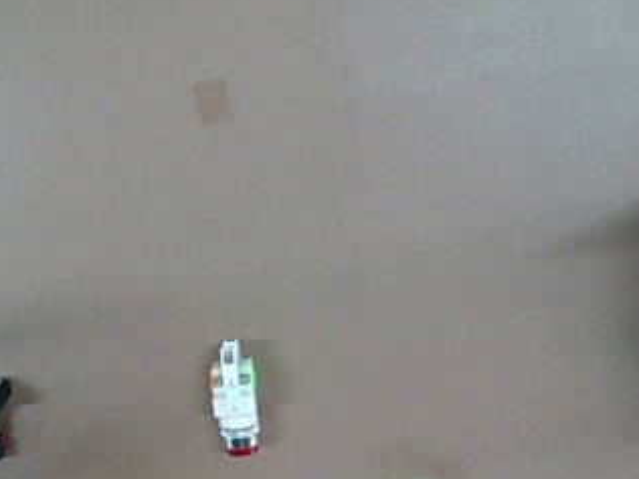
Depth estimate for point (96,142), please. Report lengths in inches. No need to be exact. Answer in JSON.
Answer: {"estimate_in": 22}
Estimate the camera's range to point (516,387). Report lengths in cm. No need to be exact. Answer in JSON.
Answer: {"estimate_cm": 59}
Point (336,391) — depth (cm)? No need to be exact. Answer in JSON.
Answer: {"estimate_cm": 58}
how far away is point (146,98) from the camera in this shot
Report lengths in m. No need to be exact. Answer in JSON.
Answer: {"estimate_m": 0.55}
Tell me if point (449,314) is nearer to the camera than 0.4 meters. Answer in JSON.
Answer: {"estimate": false}
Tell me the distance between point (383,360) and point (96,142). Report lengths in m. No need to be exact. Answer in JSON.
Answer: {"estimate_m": 0.26}
